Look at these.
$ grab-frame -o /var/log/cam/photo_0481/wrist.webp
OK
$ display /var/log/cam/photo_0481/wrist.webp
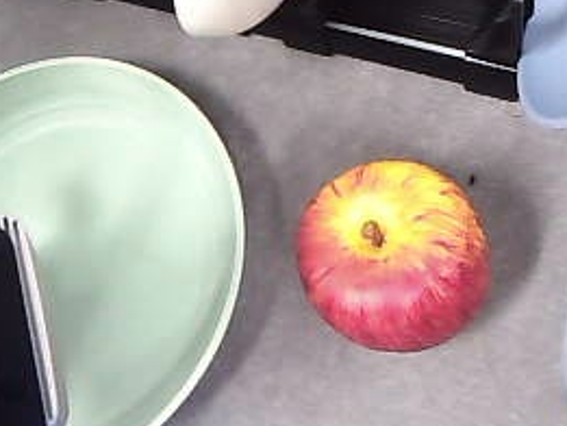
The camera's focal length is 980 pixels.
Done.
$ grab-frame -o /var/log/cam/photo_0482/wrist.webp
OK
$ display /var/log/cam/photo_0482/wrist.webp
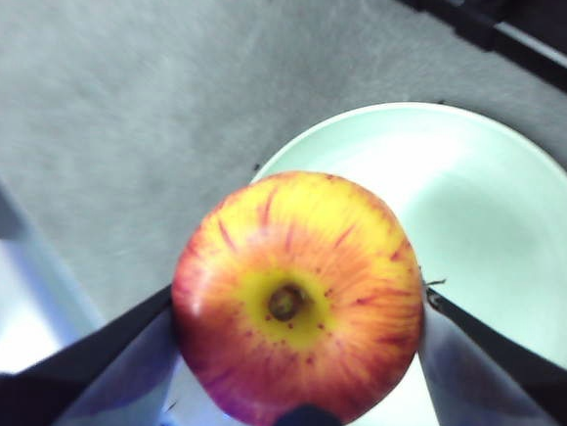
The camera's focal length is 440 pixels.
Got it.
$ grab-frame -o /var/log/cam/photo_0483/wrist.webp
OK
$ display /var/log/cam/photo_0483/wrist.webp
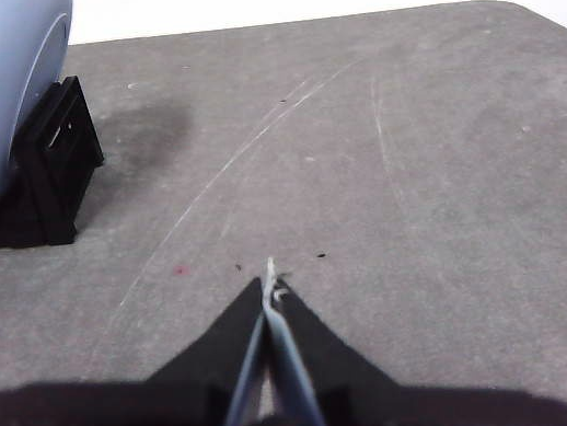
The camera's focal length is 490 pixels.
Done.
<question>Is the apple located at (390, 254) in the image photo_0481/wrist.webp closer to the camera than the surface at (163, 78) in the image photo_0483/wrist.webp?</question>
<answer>yep</answer>
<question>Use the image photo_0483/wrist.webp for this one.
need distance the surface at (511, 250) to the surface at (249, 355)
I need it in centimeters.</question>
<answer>~25.8 centimeters</answer>
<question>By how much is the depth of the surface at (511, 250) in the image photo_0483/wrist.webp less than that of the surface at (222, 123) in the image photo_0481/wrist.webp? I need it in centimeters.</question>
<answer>15.9 centimeters</answer>
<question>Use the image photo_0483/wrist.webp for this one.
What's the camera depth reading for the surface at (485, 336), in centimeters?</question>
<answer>~26.0 centimeters</answer>
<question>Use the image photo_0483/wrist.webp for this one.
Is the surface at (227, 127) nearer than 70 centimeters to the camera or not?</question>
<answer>yep</answer>
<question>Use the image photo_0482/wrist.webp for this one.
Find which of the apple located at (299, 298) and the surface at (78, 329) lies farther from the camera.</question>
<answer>the apple located at (299, 298)</answer>
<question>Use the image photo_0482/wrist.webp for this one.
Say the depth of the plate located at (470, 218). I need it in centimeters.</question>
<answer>~24.2 centimeters</answer>
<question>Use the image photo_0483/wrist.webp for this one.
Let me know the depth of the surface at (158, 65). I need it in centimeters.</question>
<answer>~62.2 centimeters</answer>
